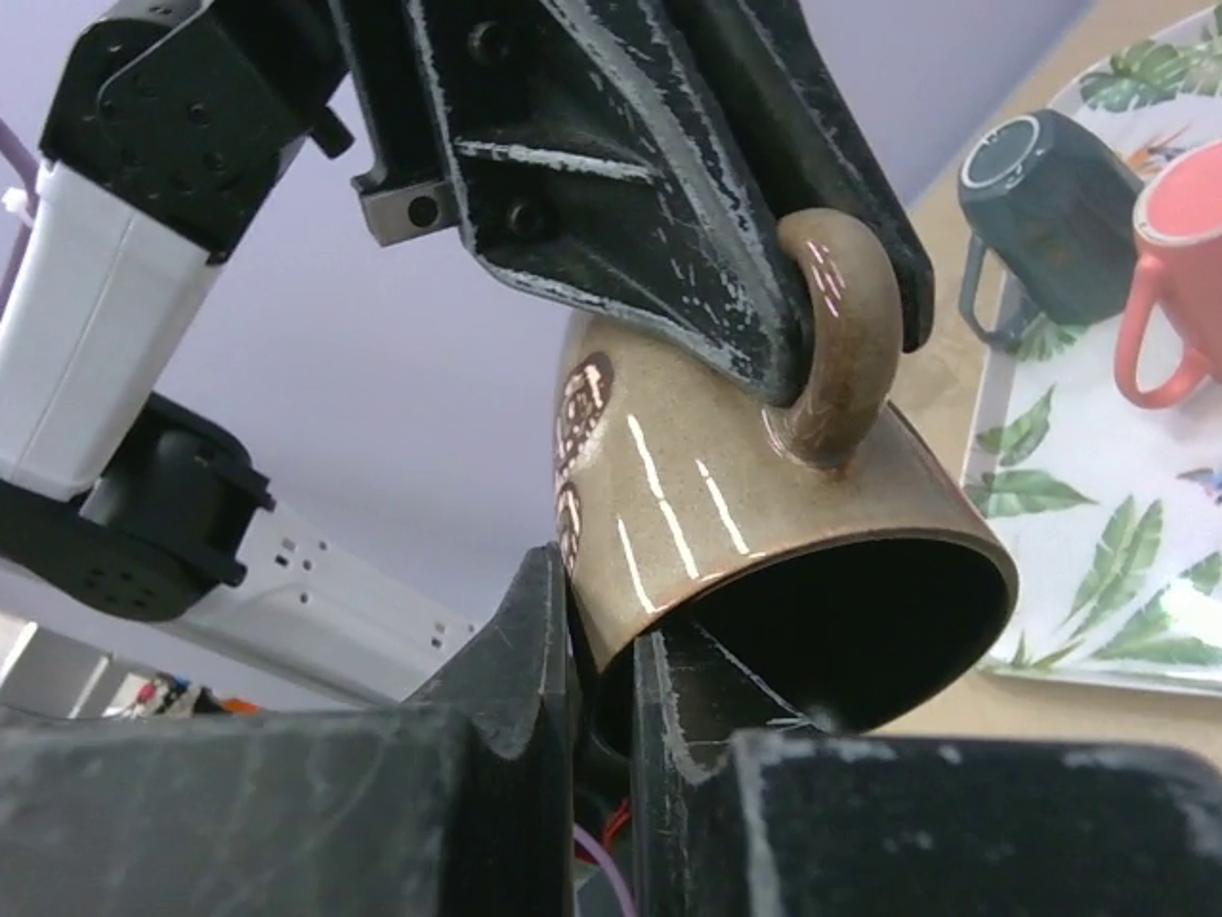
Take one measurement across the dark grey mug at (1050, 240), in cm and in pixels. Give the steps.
Actual span ≈ 12.1 cm
Endpoints: (1050, 111), (1050, 319)
Span in the image = 319 − 111 = 208 px
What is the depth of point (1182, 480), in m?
0.404
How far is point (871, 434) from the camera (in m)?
0.113
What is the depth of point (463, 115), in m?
0.142
